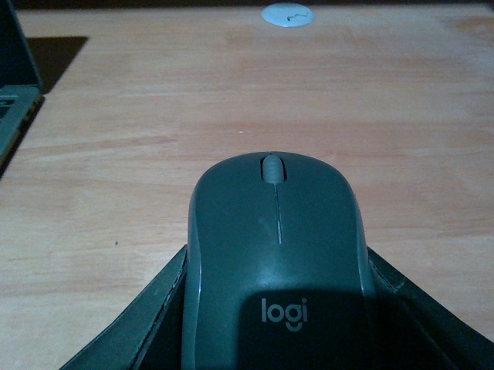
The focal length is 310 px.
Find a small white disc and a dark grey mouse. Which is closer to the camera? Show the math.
Small white disc: at (287, 13), depth ≈ 38.7 cm
Dark grey mouse: at (277, 263), depth ≈ 7.7 cm
Depths: 7.7 < 38.7
Answer: dark grey mouse
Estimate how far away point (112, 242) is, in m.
0.177
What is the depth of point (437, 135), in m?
0.243
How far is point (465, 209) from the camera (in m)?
0.196
